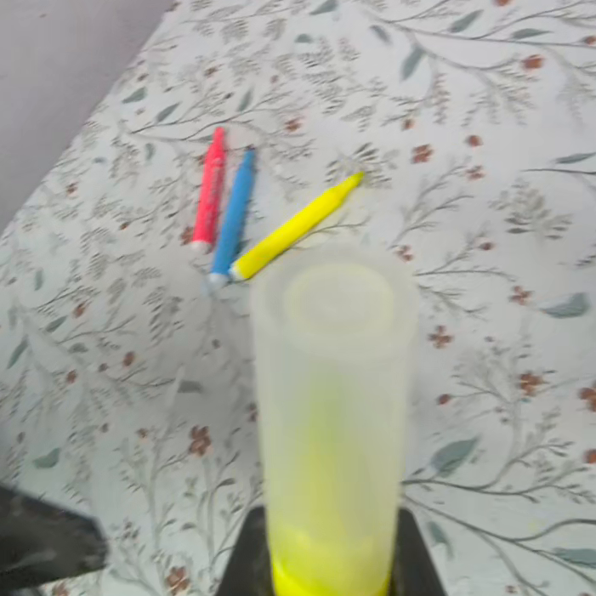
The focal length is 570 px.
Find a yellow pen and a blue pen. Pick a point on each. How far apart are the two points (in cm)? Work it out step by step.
Yellow pen: at (329, 200), depth ≈ 43.2 cm
Blue pen: at (227, 249), depth ≈ 44.9 cm
Offset in the image plane ≈ 8.8 cm
Depth offset = 44.9 - 43.2 = 1.7 cm
Straight-line distance = √(offset in the image plane² + depth offset²) = √(8.8² + 1.7²) = 9.0 cm
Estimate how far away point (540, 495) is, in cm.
29.9
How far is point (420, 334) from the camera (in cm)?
36.5
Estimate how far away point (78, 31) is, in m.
0.68
